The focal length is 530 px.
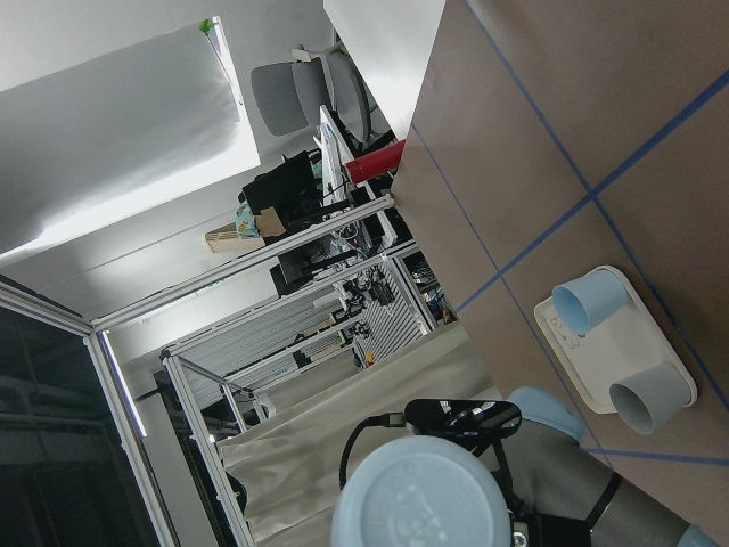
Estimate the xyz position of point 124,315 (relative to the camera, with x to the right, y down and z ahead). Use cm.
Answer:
(-65.1, 11.7, 142.1)

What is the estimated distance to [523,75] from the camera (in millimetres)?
756

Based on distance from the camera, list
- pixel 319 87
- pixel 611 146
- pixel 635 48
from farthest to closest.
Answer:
1. pixel 319 87
2. pixel 611 146
3. pixel 635 48

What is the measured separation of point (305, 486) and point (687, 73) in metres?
1.77

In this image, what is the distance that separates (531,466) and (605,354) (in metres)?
0.41

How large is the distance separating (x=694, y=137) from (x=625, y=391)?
361mm

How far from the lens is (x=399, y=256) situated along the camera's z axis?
2.20m

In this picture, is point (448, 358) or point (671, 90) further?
point (448, 358)

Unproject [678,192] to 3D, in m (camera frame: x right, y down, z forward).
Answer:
(0.350, -0.089, 0.589)

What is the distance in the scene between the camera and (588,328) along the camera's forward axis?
2.461 ft

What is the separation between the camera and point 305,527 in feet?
6.11

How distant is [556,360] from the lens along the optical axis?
104.3 centimetres

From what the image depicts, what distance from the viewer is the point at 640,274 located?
0.71 metres

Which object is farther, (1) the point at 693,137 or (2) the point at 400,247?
(2) the point at 400,247

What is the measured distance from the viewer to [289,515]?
1.87 m

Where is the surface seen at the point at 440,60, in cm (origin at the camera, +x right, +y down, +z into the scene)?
(13.6, -38.5, 96.1)

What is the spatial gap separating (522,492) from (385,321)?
2178mm

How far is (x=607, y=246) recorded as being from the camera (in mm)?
747

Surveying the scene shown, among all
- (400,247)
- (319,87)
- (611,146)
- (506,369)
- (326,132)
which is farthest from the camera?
(319,87)

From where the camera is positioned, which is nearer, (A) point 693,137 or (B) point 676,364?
(A) point 693,137

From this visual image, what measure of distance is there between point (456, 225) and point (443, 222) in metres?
0.07

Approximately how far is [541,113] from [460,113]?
0.24 m

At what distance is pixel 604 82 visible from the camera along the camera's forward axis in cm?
62.1
